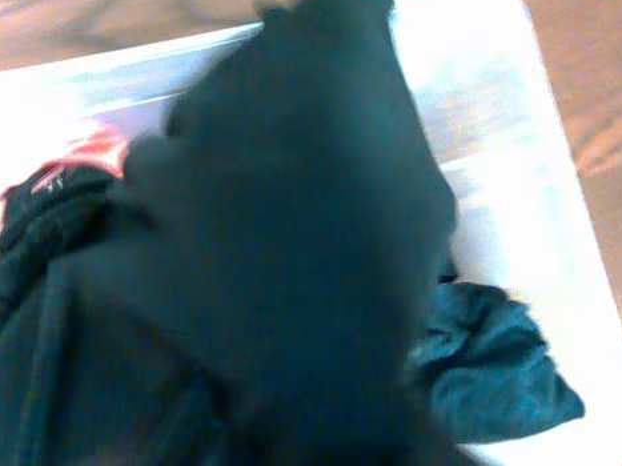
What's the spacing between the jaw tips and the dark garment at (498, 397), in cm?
21.9 centimeters

